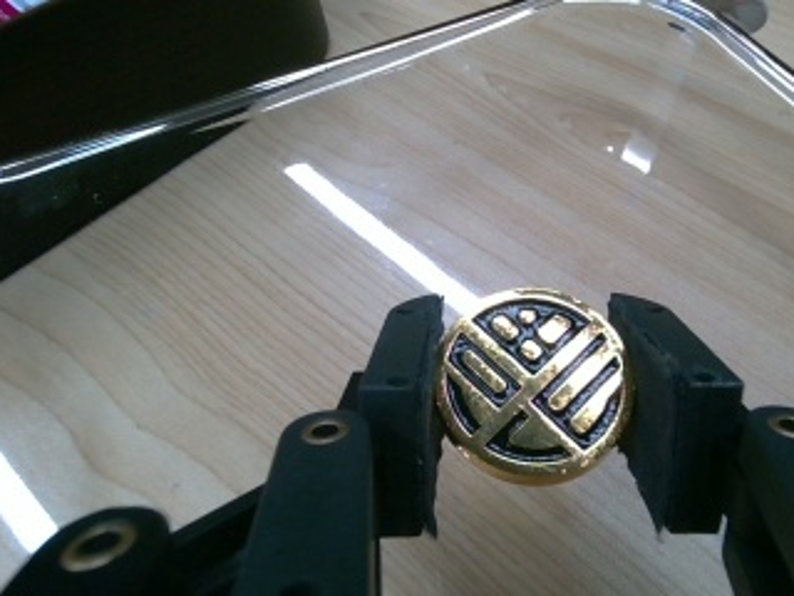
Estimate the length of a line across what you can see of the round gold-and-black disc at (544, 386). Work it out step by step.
Real span: about 2.8 cm
Edges: (440, 386), (626, 386)
Span in pixels = 626 - 440 = 186 px
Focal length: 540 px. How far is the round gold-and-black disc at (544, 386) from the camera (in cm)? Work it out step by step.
Depth = focal length * real span / span in pixels = 540 * 2.8 / 186 = 8.1 cm
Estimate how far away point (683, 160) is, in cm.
19.3
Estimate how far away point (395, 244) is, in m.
0.18
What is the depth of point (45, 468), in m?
0.14
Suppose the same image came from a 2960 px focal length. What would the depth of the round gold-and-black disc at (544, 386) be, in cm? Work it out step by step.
Depth = focal length * real span / span in pixels = 2960 * 2.8 / 186 = 44.6 cm
